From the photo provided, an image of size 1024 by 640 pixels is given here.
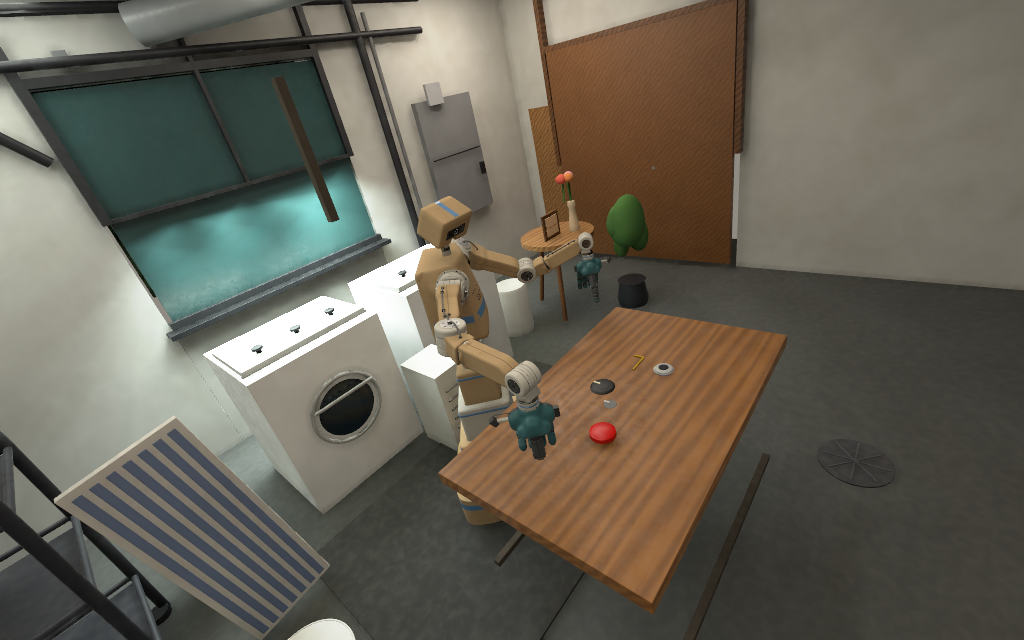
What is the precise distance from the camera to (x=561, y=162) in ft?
16.053

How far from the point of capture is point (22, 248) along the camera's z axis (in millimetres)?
2393

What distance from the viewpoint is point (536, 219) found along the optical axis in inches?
221.44

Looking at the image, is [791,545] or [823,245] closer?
[791,545]

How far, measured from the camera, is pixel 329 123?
3.475 meters

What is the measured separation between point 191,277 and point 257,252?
1.475 ft

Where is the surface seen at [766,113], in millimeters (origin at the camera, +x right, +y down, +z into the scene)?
(2053, -1666, 3554)

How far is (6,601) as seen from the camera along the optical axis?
163.5 centimetres

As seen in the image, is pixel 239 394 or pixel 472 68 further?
pixel 472 68

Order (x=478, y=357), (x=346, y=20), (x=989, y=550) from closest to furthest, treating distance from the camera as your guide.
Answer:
(x=478, y=357), (x=989, y=550), (x=346, y=20)

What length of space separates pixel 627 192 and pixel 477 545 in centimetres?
366.4

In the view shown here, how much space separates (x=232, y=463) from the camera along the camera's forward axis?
3.191m

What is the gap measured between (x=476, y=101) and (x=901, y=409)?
14.122 ft

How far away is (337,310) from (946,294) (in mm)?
4291

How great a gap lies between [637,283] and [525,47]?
2.803 metres

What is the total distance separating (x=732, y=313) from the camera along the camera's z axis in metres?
3.585

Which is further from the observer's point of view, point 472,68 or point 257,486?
point 472,68

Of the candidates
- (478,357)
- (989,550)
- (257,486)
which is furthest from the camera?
(257,486)

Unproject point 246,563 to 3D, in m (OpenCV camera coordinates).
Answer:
(-1.129, 1.035, 1.873)

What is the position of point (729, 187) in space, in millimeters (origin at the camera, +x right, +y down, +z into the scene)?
(1931, -1176, 3911)

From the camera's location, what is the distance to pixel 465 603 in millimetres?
1957

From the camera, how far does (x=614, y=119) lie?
4280 mm

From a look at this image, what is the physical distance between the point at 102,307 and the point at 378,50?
9.096ft
